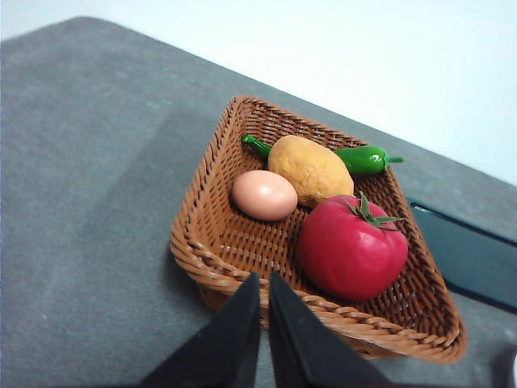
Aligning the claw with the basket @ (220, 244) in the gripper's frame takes 3.6 cm to the left and 6.7 cm down.
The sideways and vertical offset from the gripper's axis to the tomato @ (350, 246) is 5.7 cm to the right and 4.9 cm down.
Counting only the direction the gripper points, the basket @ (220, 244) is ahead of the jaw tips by 15.1 cm.
